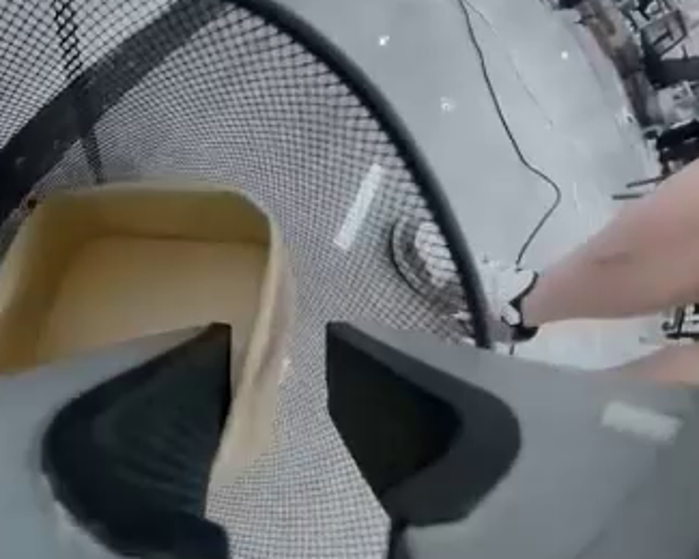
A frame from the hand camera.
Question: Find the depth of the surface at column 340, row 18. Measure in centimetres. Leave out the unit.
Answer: 40.5

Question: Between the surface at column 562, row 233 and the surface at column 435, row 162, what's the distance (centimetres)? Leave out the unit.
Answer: 48.2

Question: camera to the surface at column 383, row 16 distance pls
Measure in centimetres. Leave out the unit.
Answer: 46.2

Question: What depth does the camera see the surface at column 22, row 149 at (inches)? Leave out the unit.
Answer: 5.9

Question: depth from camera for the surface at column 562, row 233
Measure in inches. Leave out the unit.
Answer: 30.8

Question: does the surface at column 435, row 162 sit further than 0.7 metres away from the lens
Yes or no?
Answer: No.

